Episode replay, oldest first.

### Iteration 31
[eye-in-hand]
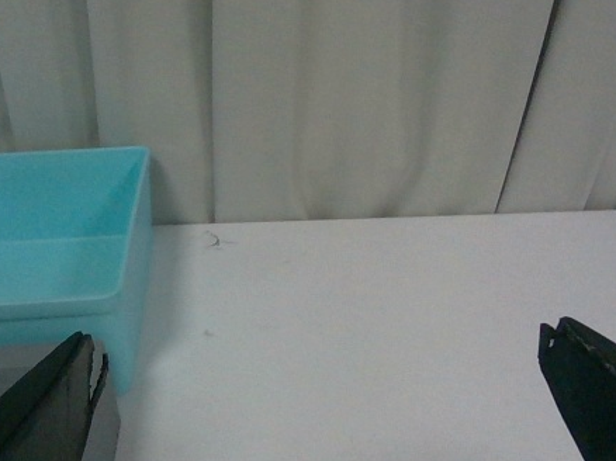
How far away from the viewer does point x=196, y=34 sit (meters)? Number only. 0.495
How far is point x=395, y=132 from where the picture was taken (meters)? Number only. 0.583
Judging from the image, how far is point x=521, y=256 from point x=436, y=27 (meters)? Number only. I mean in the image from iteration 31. 0.244

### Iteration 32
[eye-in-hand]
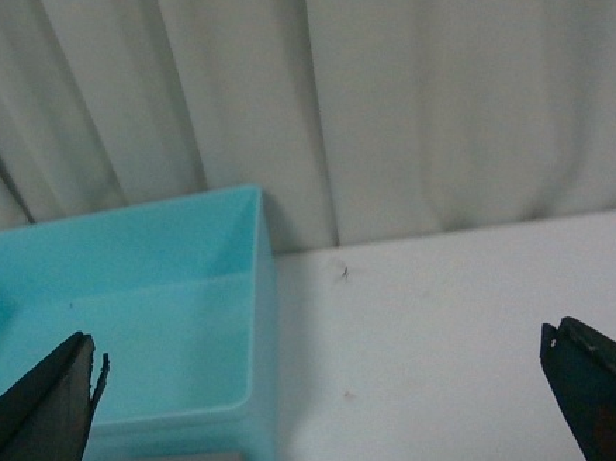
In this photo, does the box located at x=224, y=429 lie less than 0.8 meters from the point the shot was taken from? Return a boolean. true
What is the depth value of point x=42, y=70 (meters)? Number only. 0.442
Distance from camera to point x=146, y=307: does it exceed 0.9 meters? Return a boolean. false

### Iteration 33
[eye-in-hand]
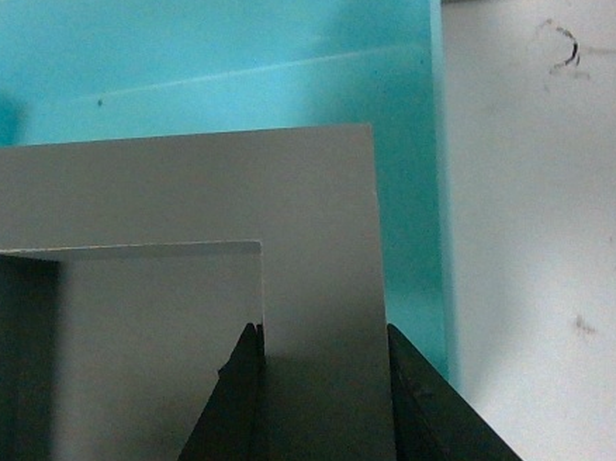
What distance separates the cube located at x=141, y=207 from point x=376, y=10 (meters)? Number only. 0.238
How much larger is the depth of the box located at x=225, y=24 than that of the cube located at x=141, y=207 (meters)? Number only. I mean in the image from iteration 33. 0.212
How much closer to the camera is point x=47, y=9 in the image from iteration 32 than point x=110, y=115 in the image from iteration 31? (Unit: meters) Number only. 0.123
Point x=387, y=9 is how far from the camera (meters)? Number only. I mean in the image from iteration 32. 0.402
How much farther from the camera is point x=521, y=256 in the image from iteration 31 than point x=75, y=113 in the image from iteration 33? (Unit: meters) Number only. 0.210
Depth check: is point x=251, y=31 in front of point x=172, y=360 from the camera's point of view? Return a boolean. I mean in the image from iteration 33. false
